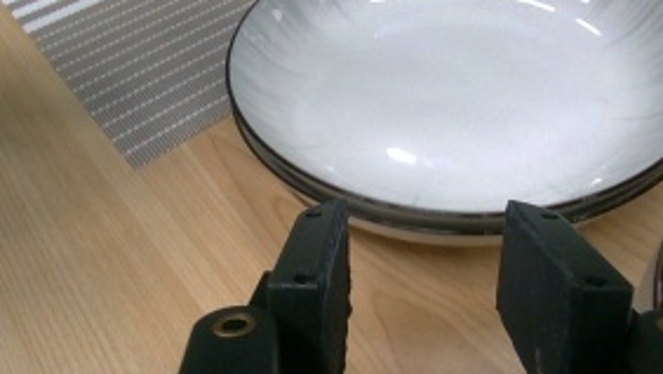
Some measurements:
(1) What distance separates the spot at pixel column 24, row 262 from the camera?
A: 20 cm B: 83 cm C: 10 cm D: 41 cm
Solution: A
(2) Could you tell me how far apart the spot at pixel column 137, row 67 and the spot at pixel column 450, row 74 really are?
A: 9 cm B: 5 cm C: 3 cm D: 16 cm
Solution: D
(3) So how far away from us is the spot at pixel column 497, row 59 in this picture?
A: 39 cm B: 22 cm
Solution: B
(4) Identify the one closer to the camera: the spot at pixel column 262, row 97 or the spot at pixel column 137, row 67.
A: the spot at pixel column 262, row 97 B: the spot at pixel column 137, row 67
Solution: A
